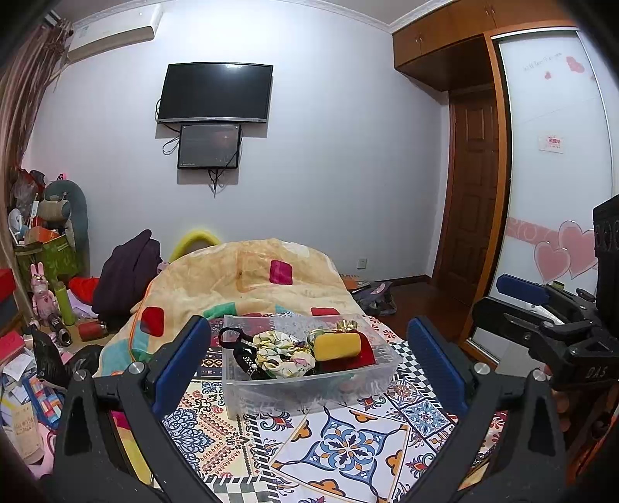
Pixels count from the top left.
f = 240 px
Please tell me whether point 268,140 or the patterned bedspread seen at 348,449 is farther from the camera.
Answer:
point 268,140
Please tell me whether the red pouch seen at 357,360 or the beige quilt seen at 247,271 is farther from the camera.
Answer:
the beige quilt
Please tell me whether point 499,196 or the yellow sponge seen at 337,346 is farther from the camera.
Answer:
point 499,196
